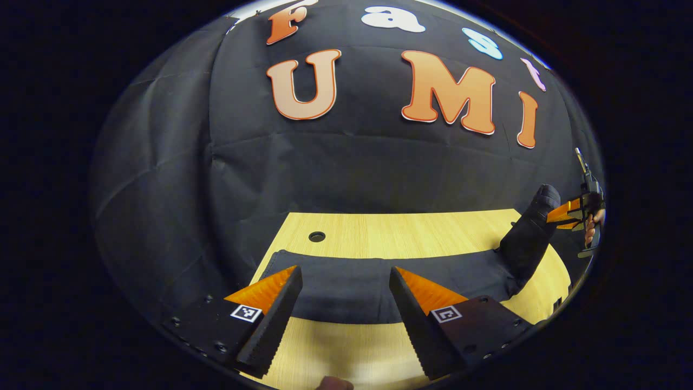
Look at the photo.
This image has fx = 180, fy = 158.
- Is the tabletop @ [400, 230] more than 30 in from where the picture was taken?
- no
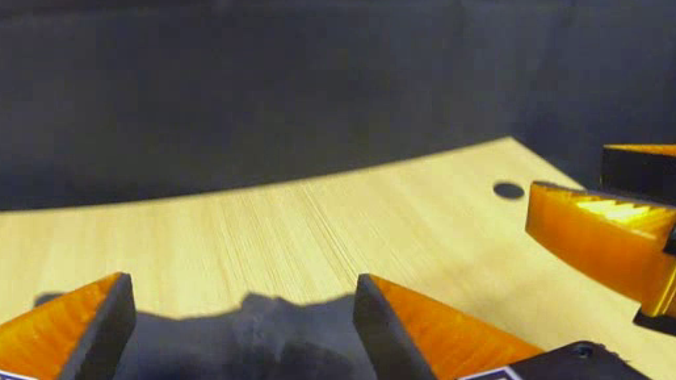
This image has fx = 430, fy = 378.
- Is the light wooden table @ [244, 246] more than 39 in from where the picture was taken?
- no
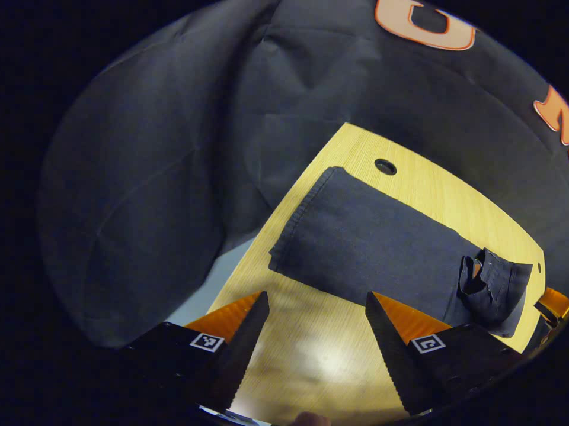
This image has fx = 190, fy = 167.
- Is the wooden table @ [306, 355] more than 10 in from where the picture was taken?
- no
